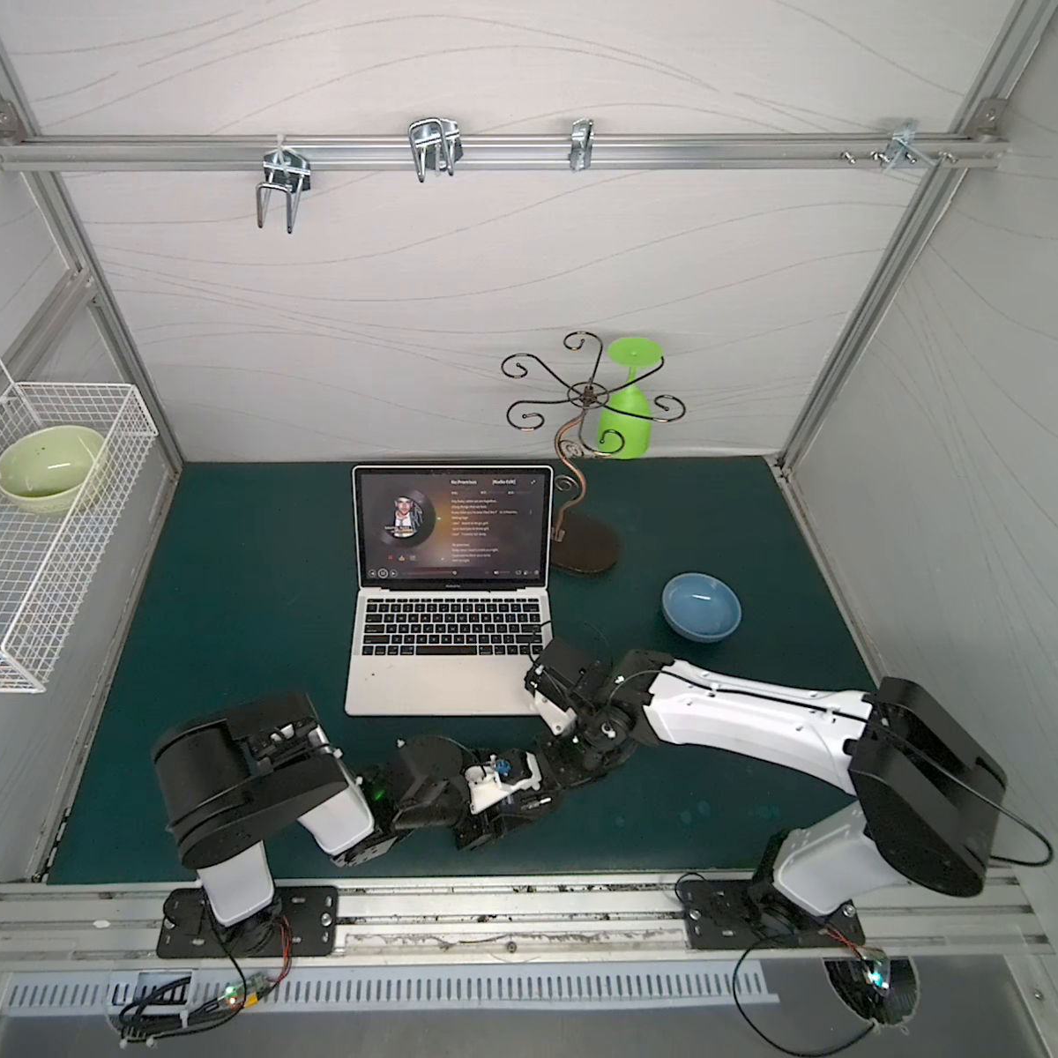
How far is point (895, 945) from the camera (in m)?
0.745
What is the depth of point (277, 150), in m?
0.791
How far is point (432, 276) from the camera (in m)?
0.967
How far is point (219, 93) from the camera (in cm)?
79.5
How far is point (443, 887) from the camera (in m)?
0.782
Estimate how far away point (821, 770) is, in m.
0.485
